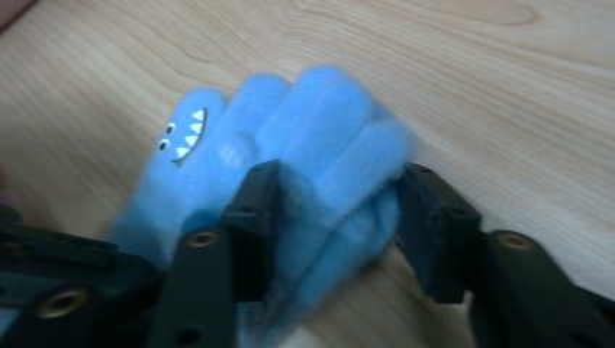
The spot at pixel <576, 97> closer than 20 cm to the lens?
yes
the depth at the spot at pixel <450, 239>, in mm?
around 68 mm
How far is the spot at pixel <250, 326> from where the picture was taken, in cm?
around 8 cm
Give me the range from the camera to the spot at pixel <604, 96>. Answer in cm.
around 11 cm
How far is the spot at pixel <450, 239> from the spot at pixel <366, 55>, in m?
around 0.09 m
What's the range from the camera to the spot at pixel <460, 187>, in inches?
around 4 in
